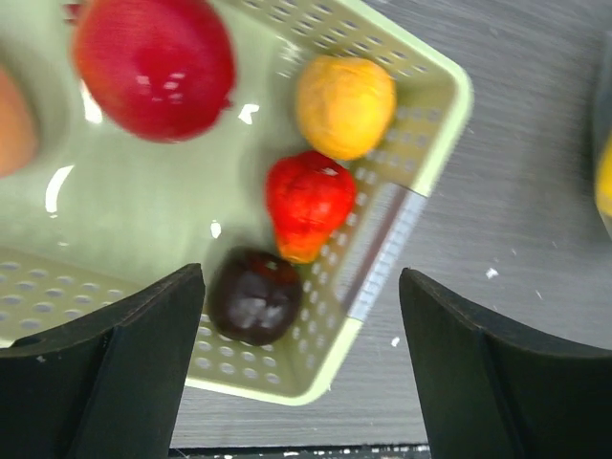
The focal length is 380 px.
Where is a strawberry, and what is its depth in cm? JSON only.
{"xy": [308, 201], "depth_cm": 21.7}
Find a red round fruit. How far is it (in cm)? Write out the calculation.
Pixel: (153, 57)
Endpoints: (78, 71), (235, 71)
Span in the image = 235 - 78 = 157 px
Physical span ≈ 7.0 cm
Distance from the camera = focal length × physical span / span in the image = 380 × 7.0 / 157 = 16.9 cm
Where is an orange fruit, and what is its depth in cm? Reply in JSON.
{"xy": [344, 103], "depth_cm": 20.0}
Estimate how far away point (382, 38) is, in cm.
18.1
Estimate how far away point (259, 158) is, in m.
0.253
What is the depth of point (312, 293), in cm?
25.5
